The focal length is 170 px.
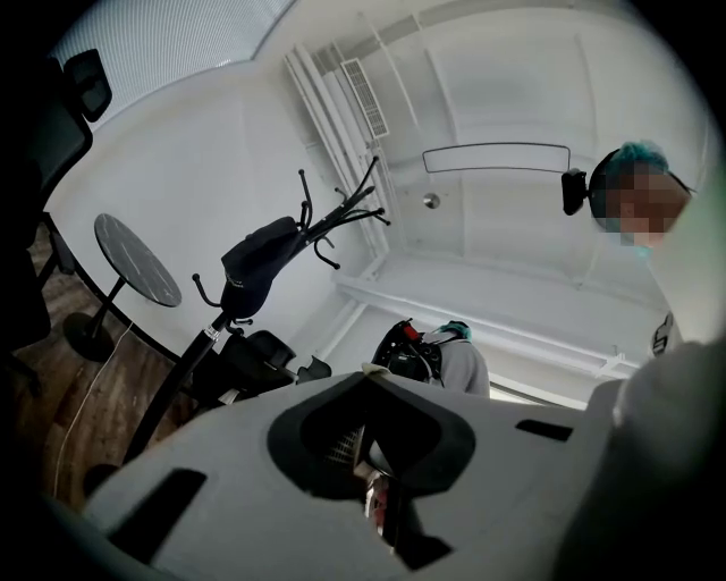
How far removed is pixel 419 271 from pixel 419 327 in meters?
0.83

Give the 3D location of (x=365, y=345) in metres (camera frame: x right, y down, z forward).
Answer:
(0.025, 0.695, 2.048)

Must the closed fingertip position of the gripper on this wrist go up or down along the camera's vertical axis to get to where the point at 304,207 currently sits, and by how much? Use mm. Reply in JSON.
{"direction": "up", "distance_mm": 264}

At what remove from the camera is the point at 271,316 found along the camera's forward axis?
1.83 m

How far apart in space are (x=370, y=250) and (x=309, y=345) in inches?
64.07

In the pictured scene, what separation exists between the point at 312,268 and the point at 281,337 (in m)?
0.96

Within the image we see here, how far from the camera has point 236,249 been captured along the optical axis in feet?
0.98

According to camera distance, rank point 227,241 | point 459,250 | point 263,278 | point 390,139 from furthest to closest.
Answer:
point 459,250
point 390,139
point 227,241
point 263,278

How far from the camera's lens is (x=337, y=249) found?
2366 millimetres

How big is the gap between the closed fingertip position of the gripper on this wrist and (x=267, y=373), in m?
1.11

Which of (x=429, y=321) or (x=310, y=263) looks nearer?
(x=429, y=321)

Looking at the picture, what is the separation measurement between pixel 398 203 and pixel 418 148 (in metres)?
0.84

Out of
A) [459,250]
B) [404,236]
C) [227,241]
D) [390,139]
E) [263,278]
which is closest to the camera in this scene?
[263,278]

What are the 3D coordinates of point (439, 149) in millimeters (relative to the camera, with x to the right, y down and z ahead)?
(659, -1221, 1176)

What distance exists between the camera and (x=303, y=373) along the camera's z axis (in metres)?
1.36

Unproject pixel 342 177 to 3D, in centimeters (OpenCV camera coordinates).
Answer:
(-26.7, -137.1, 188.0)

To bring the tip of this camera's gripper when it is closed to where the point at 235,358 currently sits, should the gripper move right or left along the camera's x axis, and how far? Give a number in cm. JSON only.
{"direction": "left", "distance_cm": 75.1}

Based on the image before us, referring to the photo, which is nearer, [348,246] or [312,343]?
[312,343]

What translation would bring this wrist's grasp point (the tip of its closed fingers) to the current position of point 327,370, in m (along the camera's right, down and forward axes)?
(-0.378, 0.772, 1.513)

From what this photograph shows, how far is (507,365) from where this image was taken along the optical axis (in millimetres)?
1291

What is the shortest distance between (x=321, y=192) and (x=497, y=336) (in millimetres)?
2443

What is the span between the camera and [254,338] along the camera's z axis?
89.9 cm

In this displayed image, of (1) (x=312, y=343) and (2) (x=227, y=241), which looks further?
(1) (x=312, y=343)

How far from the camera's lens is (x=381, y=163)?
1877mm

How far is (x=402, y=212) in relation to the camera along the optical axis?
2458mm

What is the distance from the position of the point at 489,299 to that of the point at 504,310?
0.22 m

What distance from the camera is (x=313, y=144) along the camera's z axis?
67.46 inches
